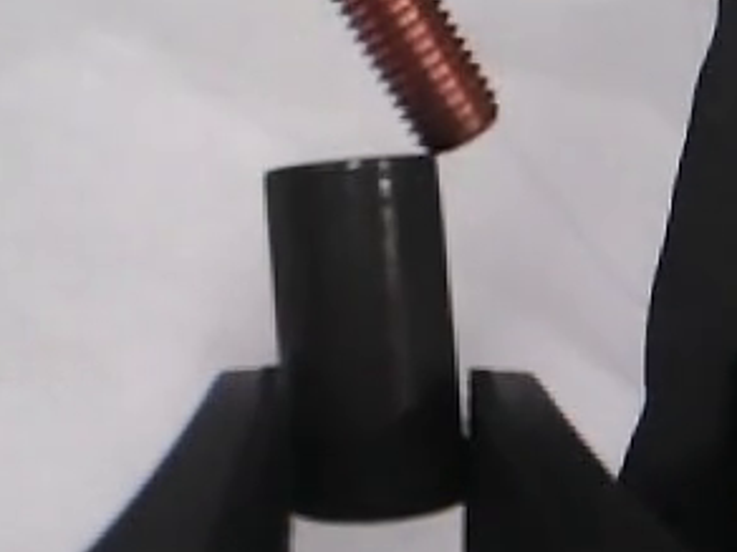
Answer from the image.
> Work out which of point (29, 505) and point (253, 384) is closer to the camera.
A: point (29, 505) B: point (253, 384)
B
> How distant is point (670, 477) from the short black cylindrical sleeve seen at (359, 321)?
A: 413 mm B: 1904 mm C: 192 mm D: 886 mm
A
> Estimate the camera's range to the short black cylindrical sleeve seen at (359, 321).
A: 116 mm B: 65 mm C: 207 mm
A
> How far does point (670, 477) lie from the point of view of this shot?
A: 303 mm B: 504 mm
B
> what depth is point (263, 293) at
A: 252 mm B: 452 mm
B
> I'd like the distance from the camera to point (208, 465).
A: 142 mm B: 97 mm
B
